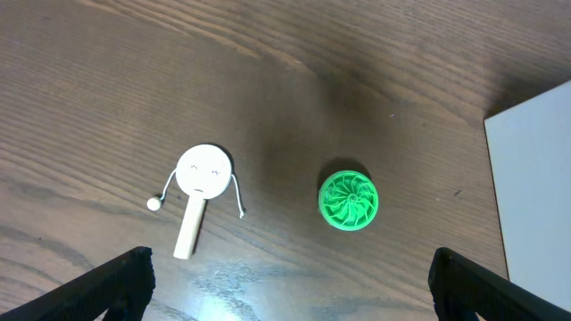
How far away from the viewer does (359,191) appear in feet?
0.82

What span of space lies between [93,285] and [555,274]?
27.7 cm

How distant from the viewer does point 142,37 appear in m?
0.30

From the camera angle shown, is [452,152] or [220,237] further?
[452,152]

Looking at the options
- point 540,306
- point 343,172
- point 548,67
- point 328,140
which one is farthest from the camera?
point 548,67

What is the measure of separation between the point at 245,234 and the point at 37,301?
0.21m

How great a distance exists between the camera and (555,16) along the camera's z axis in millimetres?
319

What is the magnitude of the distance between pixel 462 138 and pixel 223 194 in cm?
24.2

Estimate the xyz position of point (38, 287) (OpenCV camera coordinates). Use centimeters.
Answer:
(-21.7, 11.0, 25.1)

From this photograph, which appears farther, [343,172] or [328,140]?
[328,140]

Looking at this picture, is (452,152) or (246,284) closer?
(246,284)

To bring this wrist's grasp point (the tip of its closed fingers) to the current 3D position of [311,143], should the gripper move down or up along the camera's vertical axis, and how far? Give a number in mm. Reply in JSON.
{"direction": "up", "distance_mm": 51}

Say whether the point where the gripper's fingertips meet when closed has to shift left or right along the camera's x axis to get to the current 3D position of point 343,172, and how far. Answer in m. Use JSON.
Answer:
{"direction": "right", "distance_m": 0.050}

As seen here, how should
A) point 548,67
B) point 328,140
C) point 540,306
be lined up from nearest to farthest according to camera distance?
point 540,306 → point 328,140 → point 548,67

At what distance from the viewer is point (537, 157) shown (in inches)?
9.09

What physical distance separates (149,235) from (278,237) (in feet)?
0.39

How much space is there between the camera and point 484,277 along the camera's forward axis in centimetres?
7.1

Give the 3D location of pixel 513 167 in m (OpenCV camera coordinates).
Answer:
(0.202, 0.005, 0.256)

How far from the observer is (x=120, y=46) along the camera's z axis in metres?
0.29

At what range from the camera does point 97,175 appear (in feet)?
0.89

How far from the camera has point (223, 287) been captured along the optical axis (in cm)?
25.6

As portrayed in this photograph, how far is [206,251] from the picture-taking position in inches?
10.28

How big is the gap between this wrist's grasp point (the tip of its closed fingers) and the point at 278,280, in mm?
179

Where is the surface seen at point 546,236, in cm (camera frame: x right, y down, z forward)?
(19.3, 5.6, 21.4)

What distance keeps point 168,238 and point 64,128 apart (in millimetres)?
149

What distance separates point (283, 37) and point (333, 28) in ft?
0.18

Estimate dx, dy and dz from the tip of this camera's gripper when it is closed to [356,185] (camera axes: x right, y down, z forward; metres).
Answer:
(0.060, -0.012, 0.155)
